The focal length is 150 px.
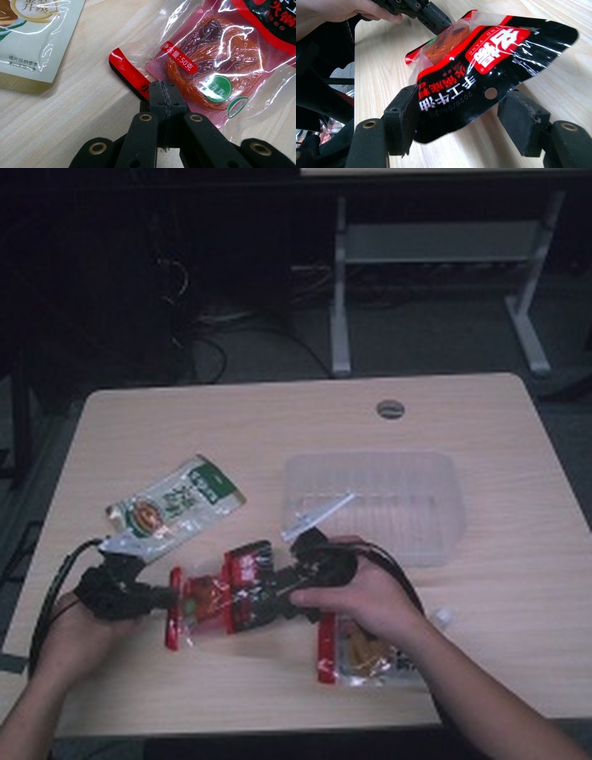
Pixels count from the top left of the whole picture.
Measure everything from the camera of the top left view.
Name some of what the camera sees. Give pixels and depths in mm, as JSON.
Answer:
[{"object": "packet", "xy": [216, 63], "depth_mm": 84}]

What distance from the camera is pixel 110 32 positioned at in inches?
4.97

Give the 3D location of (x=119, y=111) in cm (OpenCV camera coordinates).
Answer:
(-2.0, 2.0, 10.9)

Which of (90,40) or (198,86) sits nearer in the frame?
(198,86)

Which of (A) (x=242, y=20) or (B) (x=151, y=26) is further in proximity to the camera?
(B) (x=151, y=26)

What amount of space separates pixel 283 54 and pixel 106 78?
0.121 meters

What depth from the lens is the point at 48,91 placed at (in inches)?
4.13

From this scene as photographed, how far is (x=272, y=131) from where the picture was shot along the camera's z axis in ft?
0.408

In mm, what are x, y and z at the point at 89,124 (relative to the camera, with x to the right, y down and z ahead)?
(-40, 27, 103)

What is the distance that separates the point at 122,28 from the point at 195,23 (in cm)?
6.5

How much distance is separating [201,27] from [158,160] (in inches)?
3.47

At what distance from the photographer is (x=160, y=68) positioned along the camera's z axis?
121 mm

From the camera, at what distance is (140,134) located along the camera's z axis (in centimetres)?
5.6

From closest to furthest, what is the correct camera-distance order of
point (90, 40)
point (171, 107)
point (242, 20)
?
point (171, 107) → point (242, 20) → point (90, 40)

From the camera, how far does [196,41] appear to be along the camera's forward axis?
0.086 m

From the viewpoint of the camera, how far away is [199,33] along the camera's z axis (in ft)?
0.284

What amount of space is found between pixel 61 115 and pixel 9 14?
8.0cm

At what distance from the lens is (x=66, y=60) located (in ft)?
0.371
